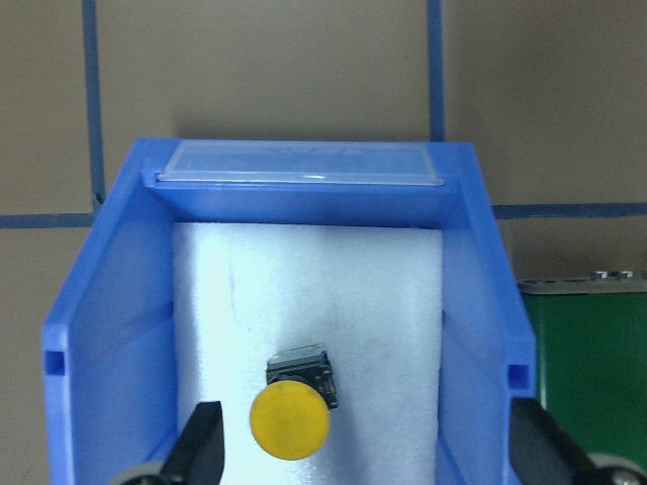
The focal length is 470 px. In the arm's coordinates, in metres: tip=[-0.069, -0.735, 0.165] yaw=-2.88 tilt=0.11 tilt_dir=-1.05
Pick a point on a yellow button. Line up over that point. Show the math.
Yellow button: at (288, 414)
Going straight down, the gripper lands at: (354, 333)
Offset right in the picture ≈ -0.033 m
Offset up in the picture ≈ -0.021 m
Picture right, in the arm's axes = (cos(yaw), sin(yaw)) = (cos(-2.88), sin(-2.88)) = (-0.966, -0.259)
Picture up, in the arm's axes = (-sin(yaw), cos(yaw)) = (0.259, -0.966)
Move = offset right × picture right + offset up × picture up = -0.033 × (-0.966, -0.259) + (-0.021) × (0.259, -0.966) = (0.026, 0.029) m
Target = tip + move = (-0.069, -0.735) + (0.026, 0.029) = (-0.043, -0.706) m
Distance to move = √(0.026² + 0.029²) = 0.039 m
Already lined up (within 0.02 m)? 0.039 ≥ 0.02, so no
